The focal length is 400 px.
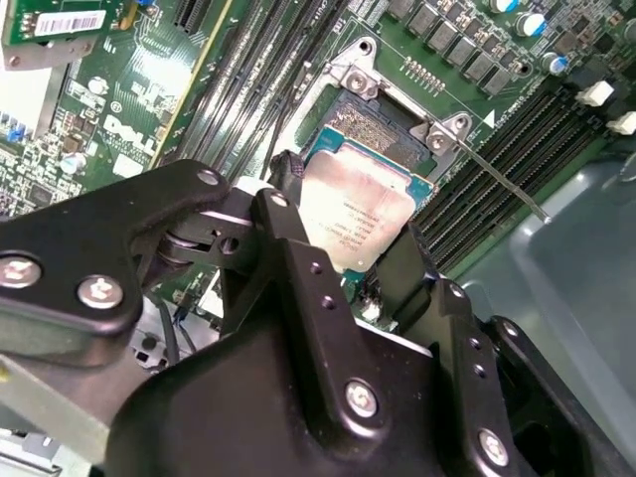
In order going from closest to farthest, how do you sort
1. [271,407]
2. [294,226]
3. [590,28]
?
[271,407], [294,226], [590,28]

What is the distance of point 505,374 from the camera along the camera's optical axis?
0.356ft

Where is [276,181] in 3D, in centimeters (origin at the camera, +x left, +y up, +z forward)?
(1.4, 1.9, 13.6)

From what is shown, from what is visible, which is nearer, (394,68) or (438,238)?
(394,68)

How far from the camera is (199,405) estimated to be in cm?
5.7

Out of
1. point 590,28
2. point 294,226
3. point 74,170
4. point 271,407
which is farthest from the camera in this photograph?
point 74,170

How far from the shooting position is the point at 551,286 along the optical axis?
0.18m

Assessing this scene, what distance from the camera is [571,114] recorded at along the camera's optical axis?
176 mm

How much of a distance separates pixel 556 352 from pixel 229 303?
0.434 feet

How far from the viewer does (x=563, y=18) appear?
15.8cm

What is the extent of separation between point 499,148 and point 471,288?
79 millimetres

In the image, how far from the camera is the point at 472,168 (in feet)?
0.62

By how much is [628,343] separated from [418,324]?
81mm

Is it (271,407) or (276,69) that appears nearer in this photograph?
(271,407)

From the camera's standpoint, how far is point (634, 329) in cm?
13.7

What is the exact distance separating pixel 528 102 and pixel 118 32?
18.4 cm

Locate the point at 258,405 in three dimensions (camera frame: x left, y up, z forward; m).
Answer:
(0.009, -0.027, 0.062)

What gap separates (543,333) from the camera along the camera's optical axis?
16.5 cm

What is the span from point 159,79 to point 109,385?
6.22 inches

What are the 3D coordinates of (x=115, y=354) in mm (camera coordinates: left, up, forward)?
(32, -19, 63)

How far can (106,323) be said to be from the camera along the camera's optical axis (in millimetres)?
59

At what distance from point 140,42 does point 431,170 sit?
147mm

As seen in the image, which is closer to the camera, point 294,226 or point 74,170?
point 294,226
